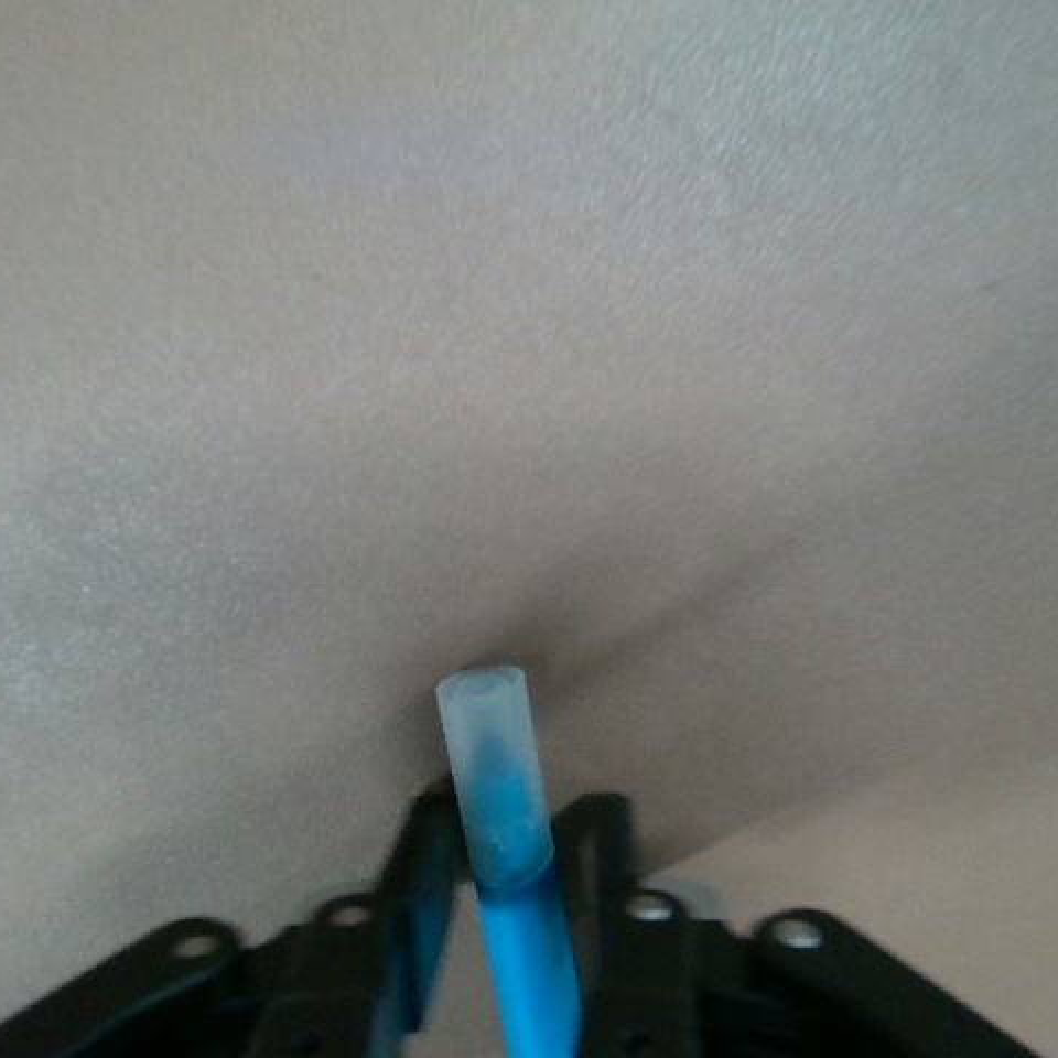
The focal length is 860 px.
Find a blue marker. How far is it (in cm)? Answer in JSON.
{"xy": [488, 721], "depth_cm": 14.0}
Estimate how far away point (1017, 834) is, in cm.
16.1
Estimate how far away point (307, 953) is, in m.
0.108
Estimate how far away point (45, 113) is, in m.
0.129
